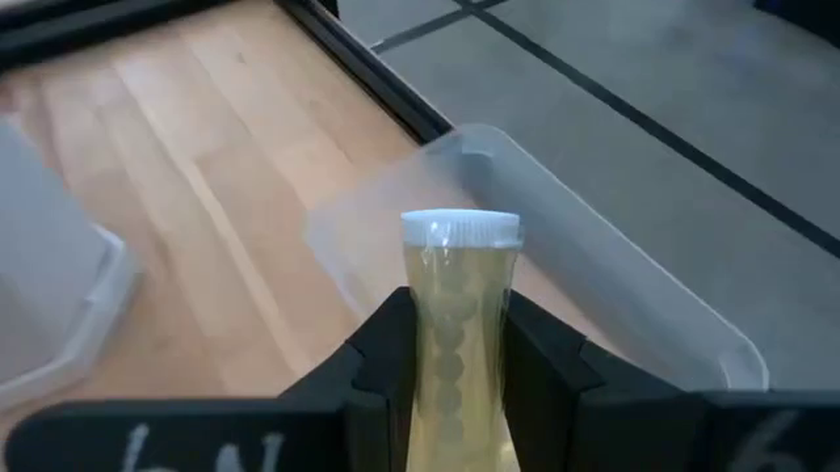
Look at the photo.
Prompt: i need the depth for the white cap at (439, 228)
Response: roughly 95 millimeters

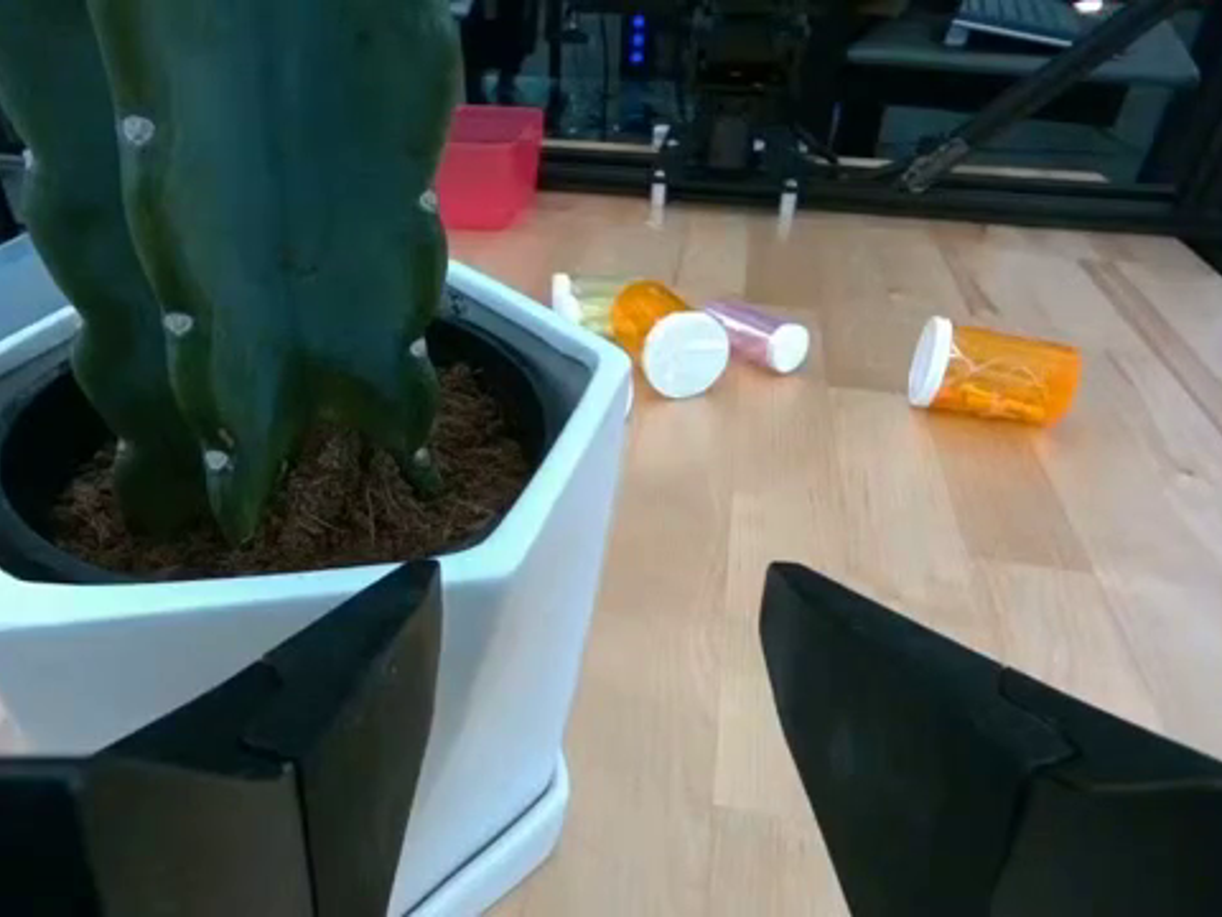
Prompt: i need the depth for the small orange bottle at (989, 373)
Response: roughly 408 millimeters

